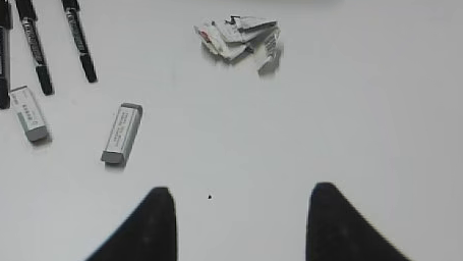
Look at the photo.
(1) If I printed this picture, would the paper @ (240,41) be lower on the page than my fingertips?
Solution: no
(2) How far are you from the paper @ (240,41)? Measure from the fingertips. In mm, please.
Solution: about 345 mm
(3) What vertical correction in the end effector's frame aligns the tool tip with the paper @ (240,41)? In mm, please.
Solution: down by 48 mm
